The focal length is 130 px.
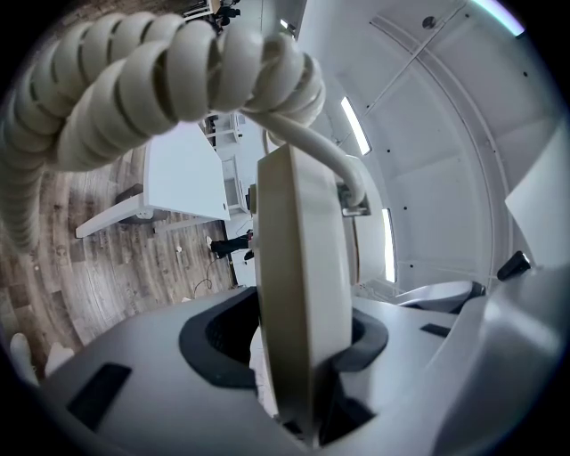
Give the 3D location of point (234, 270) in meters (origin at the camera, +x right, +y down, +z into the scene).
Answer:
(-1.159, 1.060, 2.945)

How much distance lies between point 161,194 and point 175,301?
1285 mm

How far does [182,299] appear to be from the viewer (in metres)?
1.11

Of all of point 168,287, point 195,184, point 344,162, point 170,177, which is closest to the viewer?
point 344,162

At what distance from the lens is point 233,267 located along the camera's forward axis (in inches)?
115.82

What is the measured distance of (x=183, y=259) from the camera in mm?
1349

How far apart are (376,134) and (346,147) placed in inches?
29.22

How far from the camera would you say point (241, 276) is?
9.713ft

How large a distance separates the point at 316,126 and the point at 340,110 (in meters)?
0.94

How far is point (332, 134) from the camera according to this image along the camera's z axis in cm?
291.7

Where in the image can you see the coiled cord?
(152, 79)

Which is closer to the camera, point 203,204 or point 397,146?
point 203,204

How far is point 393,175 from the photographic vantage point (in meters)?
1.93

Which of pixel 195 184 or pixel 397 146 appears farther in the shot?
pixel 397 146

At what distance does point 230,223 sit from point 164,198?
2.75m

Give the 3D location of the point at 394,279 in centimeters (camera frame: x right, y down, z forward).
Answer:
(173.1, 85.8, 169.2)

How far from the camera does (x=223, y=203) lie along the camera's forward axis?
3.419 ft

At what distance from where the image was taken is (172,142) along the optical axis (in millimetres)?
407
